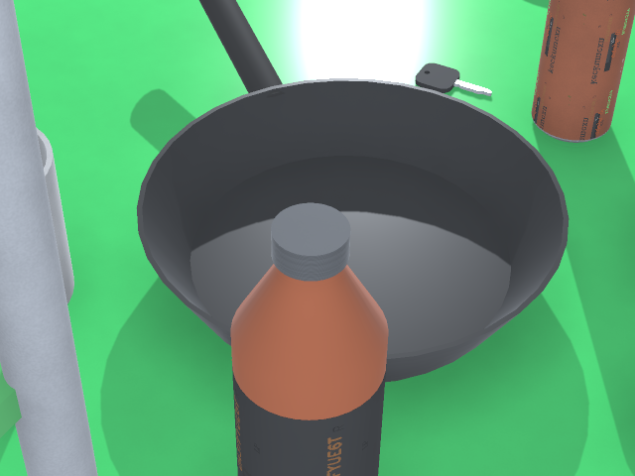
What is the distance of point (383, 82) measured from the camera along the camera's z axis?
767 millimetres

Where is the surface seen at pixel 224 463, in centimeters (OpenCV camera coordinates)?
(-4.6, 11.1, 60.2)

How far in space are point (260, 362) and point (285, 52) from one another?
436 mm

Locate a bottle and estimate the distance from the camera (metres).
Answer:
(309, 356), 0.468 metres

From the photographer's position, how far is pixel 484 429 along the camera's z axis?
0.619m

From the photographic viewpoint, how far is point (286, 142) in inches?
30.28

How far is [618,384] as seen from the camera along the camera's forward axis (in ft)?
2.109

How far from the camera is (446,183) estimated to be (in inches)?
29.85

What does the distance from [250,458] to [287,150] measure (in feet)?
0.961

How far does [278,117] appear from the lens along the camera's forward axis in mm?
765

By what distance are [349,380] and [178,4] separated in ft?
1.683

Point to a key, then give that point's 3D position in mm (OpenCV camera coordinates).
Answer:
(444, 79), at (88, -110, 843)

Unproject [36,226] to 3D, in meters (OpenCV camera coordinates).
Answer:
(-0.069, -0.003, 0.302)

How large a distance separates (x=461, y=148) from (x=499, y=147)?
2.7 centimetres

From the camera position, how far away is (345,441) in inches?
19.65

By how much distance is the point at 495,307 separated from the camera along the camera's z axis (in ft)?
2.225

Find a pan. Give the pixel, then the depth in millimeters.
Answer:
(397, 181), 759 millimeters
